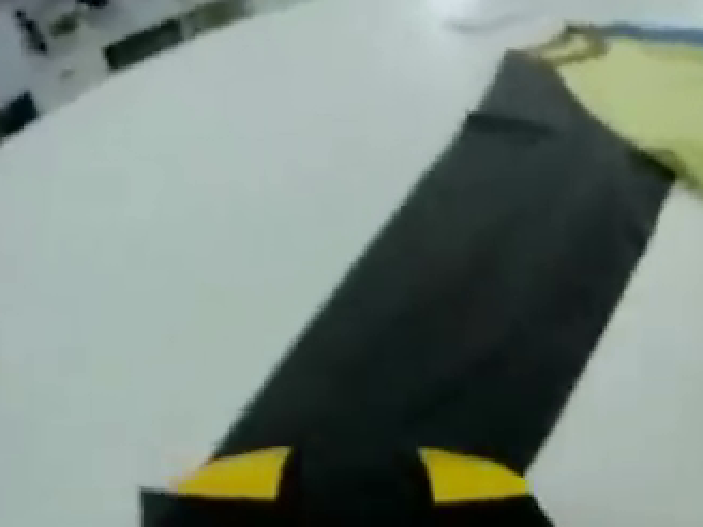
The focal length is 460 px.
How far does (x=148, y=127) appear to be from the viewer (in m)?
0.446

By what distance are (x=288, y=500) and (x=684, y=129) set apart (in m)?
0.313

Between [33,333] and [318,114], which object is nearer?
[33,333]

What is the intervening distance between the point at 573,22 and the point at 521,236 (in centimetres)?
42.7

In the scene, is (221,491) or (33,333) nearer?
(221,491)

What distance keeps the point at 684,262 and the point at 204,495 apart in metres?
0.206

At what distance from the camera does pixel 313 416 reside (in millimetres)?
156

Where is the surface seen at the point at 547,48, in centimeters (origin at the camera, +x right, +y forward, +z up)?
(19.4, 38.6, 21.3)

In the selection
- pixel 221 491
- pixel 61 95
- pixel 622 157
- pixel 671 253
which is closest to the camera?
pixel 221 491

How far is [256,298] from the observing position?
0.210 meters

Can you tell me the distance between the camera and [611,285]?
169 mm

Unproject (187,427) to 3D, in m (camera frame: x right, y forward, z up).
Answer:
(-0.064, 0.163, -0.064)

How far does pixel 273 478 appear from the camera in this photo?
8.9cm

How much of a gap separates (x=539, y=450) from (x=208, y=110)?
0.425m

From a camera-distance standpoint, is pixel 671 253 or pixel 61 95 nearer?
pixel 671 253

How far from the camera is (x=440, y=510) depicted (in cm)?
7.8

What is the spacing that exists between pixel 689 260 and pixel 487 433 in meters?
0.128

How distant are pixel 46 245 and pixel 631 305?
38.6cm

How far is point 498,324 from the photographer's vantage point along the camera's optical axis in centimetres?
16.9

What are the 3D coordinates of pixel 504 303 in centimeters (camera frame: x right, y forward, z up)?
(6.1, 17.6, -1.6)

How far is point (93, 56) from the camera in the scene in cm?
172.7

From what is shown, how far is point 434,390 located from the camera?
0.504 feet

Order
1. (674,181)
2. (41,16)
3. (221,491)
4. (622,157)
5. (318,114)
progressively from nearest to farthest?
(221,491)
(674,181)
(622,157)
(318,114)
(41,16)
